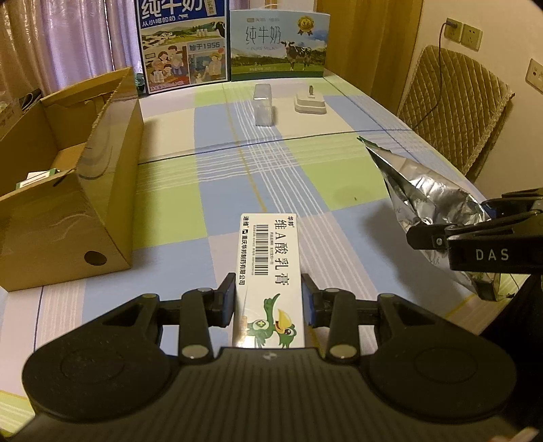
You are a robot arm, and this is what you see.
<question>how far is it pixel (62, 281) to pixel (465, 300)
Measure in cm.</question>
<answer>45.3 cm</answer>
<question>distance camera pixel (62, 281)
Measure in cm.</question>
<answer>20.5 cm</answer>
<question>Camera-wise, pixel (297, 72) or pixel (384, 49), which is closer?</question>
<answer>Pixel (297, 72)</answer>
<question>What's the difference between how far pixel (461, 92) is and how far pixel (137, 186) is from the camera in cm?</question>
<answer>29.1 cm</answer>
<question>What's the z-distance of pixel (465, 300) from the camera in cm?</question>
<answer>21.3 cm</answer>
